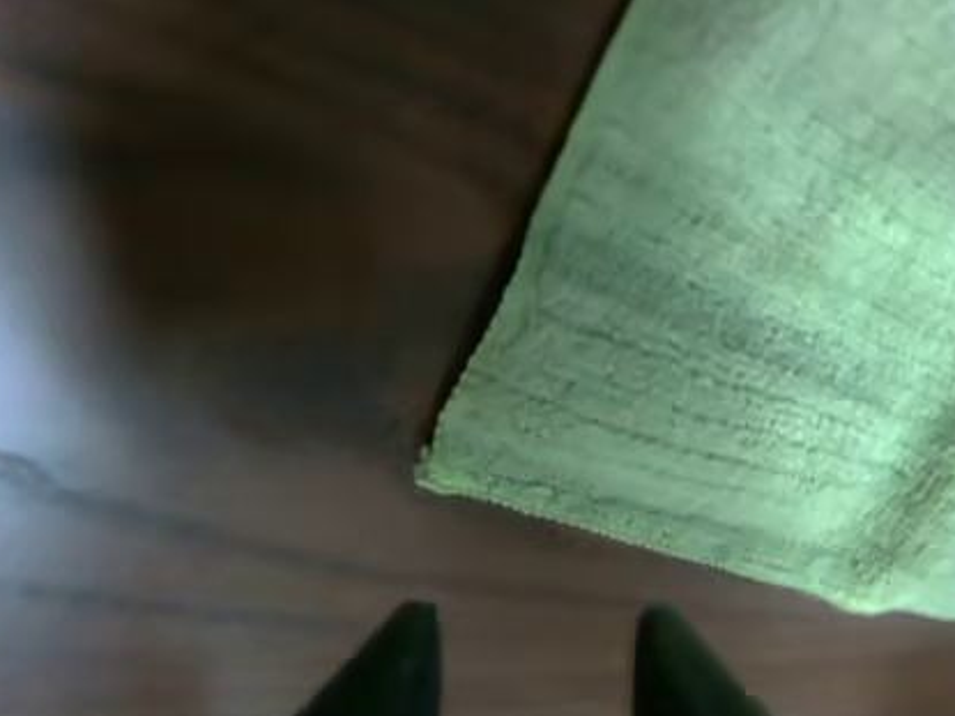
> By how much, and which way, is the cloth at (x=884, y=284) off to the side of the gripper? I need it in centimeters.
right: 9 centimetres
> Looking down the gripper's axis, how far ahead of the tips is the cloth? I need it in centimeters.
11 centimetres
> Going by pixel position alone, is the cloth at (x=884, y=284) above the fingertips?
yes
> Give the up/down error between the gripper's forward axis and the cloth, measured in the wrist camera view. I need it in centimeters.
up: 1 centimetre
